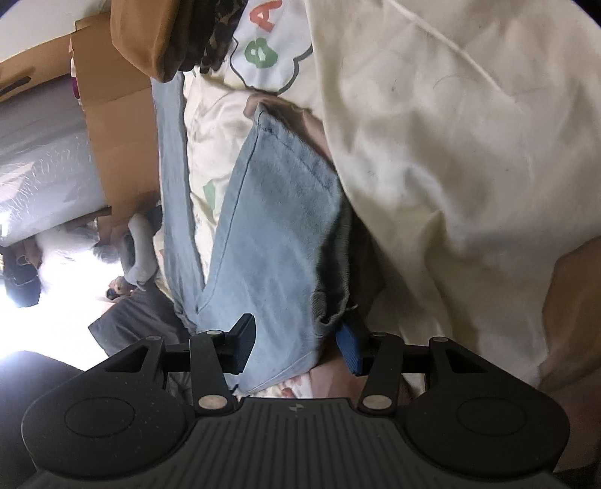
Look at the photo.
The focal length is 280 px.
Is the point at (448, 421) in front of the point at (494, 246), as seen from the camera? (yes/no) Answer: yes
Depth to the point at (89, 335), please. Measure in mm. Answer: 1037
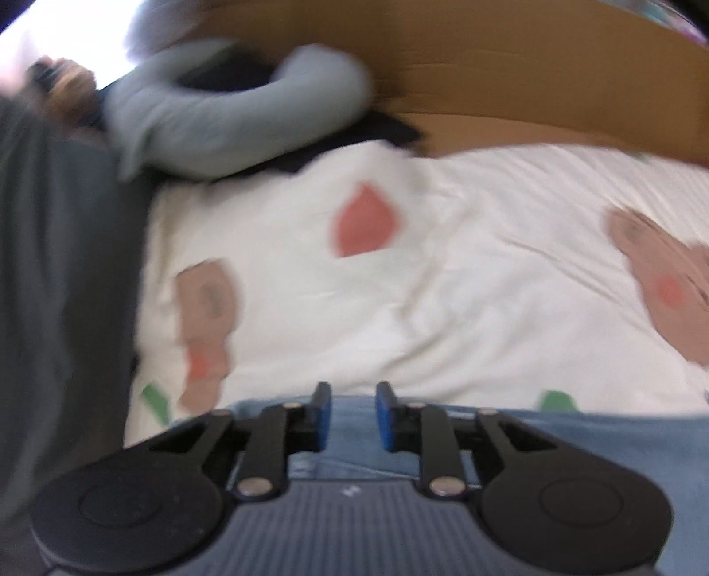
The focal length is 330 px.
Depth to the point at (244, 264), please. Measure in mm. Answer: 301
